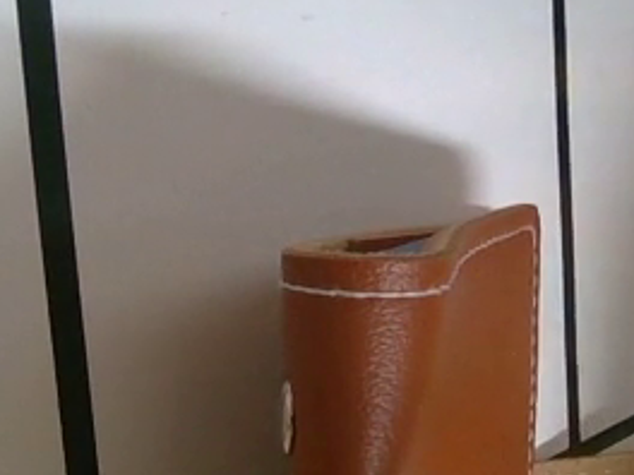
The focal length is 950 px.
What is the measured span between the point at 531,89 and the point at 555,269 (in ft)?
0.10

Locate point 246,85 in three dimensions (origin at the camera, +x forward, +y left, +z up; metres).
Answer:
(0.119, 0.009, 0.019)

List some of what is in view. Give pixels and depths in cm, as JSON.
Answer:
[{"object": "card holder", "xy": [416, 404], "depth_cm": 8.7}]

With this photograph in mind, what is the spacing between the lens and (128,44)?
0.11 meters

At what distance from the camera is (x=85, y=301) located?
0.341ft

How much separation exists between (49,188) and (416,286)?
0.138 feet

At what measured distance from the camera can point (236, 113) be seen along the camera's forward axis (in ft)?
0.39

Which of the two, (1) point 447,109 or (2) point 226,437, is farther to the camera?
(1) point 447,109

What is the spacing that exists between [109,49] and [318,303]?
0.138 ft

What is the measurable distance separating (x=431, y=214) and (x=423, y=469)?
47 millimetres

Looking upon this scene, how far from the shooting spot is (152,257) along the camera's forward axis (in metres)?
0.11

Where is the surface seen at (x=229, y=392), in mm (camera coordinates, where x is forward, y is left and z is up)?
(118, 11, -19)

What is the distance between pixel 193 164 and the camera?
11.3 centimetres

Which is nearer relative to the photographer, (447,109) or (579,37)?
(447,109)

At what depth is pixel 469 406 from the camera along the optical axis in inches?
4.74

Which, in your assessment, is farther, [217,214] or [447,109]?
[447,109]

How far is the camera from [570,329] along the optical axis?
173 mm

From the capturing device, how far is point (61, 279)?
0.335 ft
